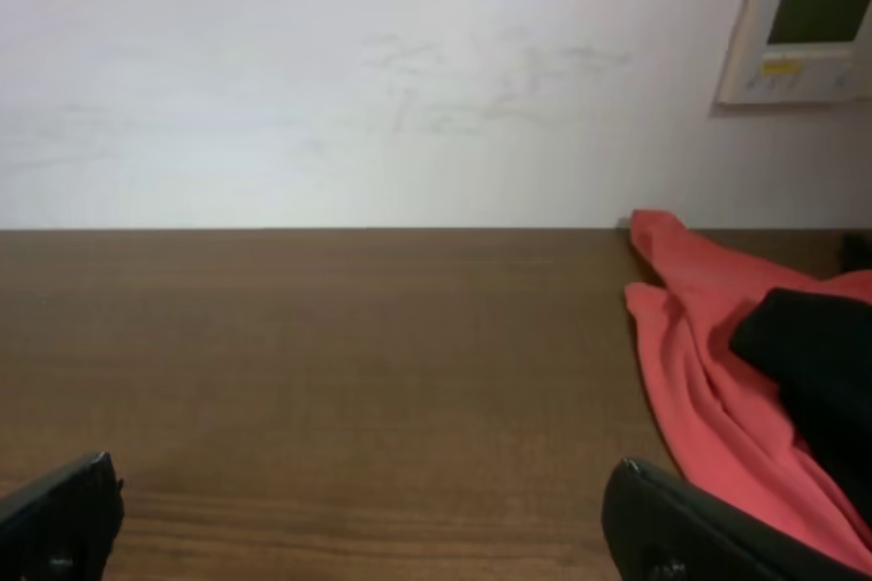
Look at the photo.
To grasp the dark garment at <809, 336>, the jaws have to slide right.
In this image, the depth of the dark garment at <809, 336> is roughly 33.2 centimetres.
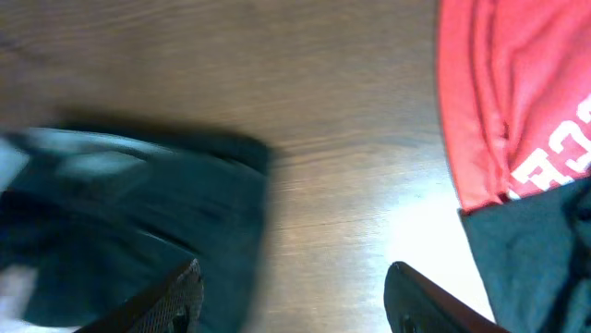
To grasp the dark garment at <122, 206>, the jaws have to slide left.
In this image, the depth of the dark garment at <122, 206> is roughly 33.4 centimetres.
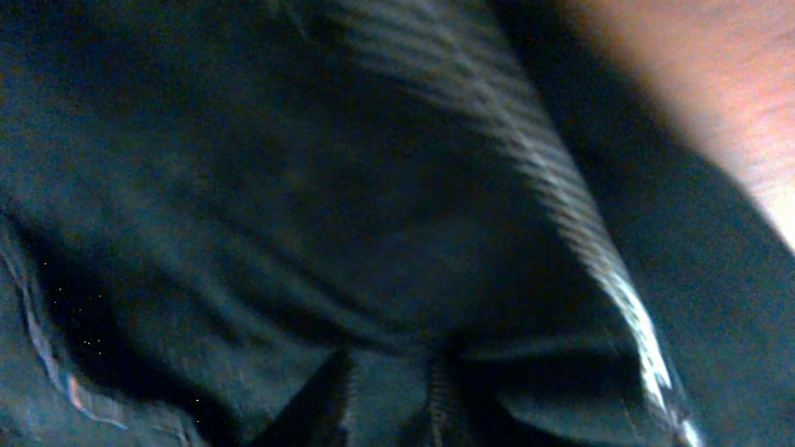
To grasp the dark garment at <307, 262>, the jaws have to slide left.
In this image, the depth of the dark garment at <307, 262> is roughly 11.5 centimetres.
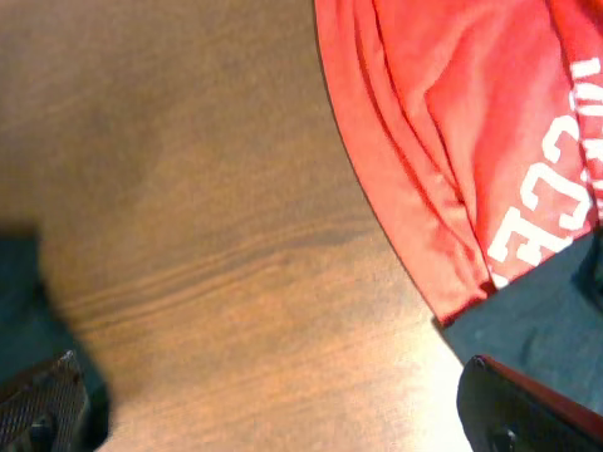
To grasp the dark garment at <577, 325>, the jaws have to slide right.
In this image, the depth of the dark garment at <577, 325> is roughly 27.6 centimetres.
